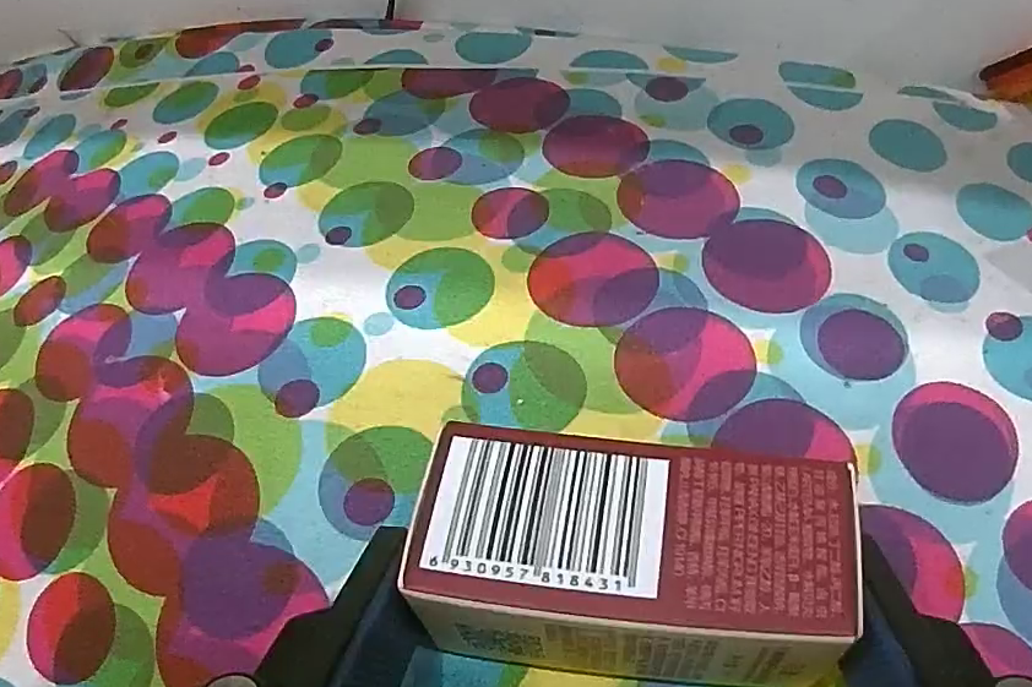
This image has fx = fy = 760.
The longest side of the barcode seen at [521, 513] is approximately 3.1 centimetres.
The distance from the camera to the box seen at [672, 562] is 9.4 centimetres.
